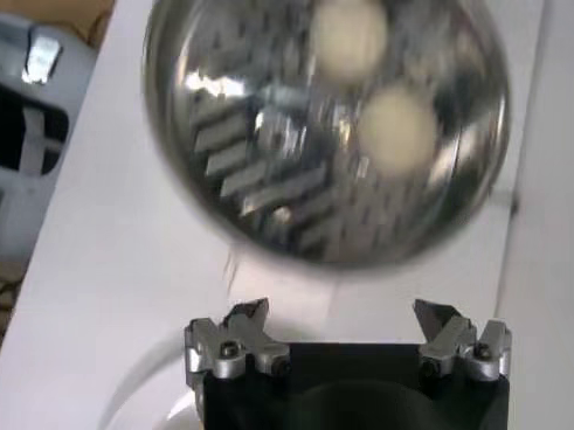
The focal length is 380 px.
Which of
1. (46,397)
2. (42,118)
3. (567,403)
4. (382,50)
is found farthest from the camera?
(42,118)

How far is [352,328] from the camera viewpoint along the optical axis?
495 millimetres

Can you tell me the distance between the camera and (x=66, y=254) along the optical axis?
0.46 m

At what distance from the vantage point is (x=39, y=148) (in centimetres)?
92.0

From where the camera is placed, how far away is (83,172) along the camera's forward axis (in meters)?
0.48

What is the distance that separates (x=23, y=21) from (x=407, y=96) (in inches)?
41.09

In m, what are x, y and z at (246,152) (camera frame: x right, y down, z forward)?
(-0.036, -0.056, 0.350)

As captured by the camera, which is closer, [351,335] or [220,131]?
[220,131]

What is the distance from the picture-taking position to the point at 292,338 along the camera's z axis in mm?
485

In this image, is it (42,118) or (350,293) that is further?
(42,118)

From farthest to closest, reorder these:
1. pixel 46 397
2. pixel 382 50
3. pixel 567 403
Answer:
pixel 567 403
pixel 46 397
pixel 382 50

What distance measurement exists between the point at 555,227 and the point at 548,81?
0.23 m

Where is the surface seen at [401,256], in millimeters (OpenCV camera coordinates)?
(96, 35, 311)

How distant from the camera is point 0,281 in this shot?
44.21 inches

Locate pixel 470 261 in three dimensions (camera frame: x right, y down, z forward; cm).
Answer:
(26.3, 6.6, 52.3)

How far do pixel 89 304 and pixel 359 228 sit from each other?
12.80 inches

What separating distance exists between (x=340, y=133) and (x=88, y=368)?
0.39m

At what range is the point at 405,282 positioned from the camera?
0.51m

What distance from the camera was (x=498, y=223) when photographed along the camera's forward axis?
533mm

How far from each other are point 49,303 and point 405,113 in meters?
0.43

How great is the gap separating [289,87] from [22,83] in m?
0.91

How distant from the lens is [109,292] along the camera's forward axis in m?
0.47

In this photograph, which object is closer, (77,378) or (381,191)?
(381,191)
